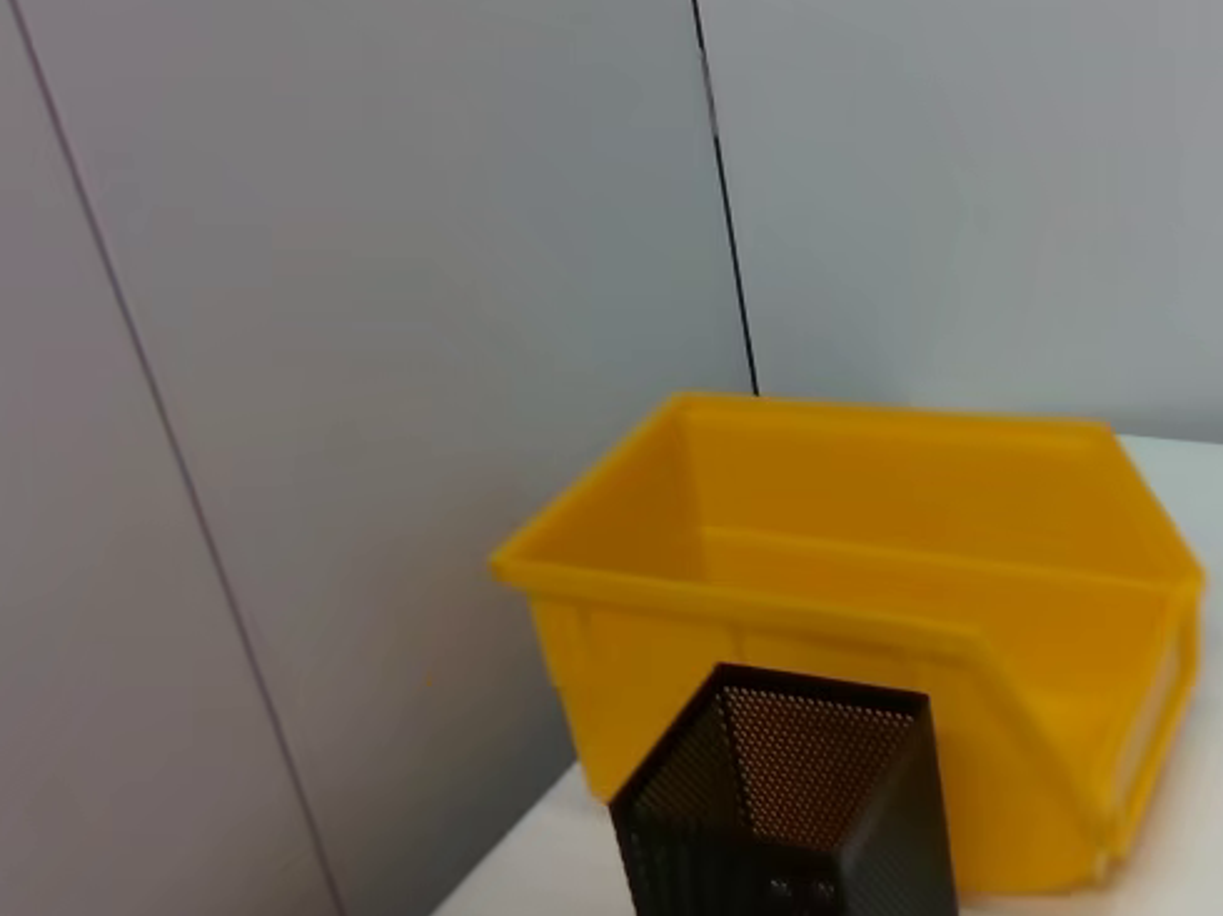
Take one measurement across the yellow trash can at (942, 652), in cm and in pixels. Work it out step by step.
Real span ≈ 23.9 cm
Opposite edges: (535, 623), (1195, 670)
Span in pixels = √((1195 − 535)² + (670 − 623)²) = 662 px
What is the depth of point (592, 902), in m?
0.544
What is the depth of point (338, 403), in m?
0.566
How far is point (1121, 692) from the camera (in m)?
0.580
